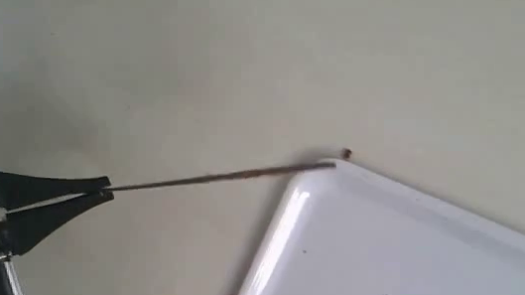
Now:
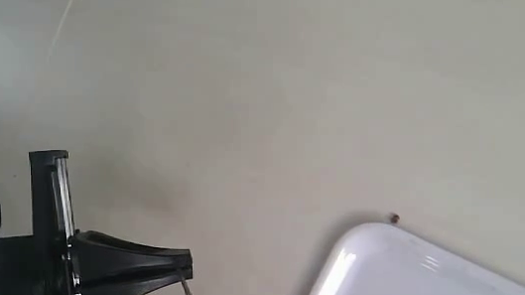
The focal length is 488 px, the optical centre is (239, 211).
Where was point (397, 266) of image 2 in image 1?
[351, 202]
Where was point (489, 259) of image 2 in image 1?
[442, 189]
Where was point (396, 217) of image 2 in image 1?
[349, 152]
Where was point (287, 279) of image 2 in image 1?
[240, 222]
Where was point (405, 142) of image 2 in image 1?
[356, 73]
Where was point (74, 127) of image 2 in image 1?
[0, 72]
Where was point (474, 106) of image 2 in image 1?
[426, 31]
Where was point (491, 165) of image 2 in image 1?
[443, 92]
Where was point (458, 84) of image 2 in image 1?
[409, 8]
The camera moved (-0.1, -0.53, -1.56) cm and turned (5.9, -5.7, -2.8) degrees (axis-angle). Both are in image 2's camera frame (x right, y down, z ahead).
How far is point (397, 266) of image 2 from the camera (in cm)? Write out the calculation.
In image 1: (351, 202)
Lens distortion: small
Corrected for the turn = (351, 202) rotated by (-5.9, 5.7, 2.8) degrees = (403, 260)
Parallax in x = 403 - 397 = 6 px, too small to triangulate
Depth ≈ 30.1 cm
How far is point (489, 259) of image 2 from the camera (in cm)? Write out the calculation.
In image 1: (442, 189)
Lens distortion: small
Corrected for the turn = (442, 189) rotated by (-5.9, 5.7, 2.8) degrees = (502, 251)
Parallax in x = 502 - 489 = 13 px
Pixels from centre = 502 - 239 = 263 px
Depth = (focal length · move right - pixels from centre · move ahead) / parallax = (488 · (-0.1) - 263 · (-1.56)) / 13 = (-48.8 - (-410.28)) / 13 = 361.48 / 13 = 27.8 cm
